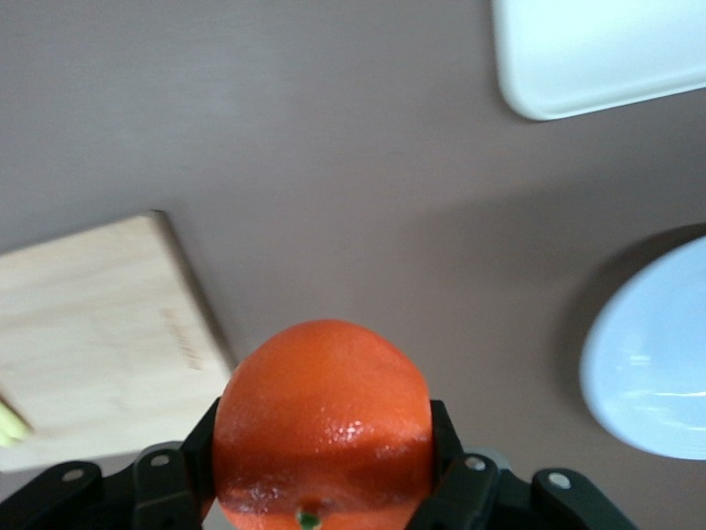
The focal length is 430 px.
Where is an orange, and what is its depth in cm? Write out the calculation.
Position in the image: (322, 431)
Endpoints: (215, 425), (430, 425)
Size in the image = 430 - 215 = 215 px
Actual size ≈ 6.8 cm
Distance = focal length * actual size / size in the image = 430 * 6.8 / 215 = 13.6 cm
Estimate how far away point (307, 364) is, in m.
0.140
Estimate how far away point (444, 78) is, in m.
0.299
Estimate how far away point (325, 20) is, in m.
0.291
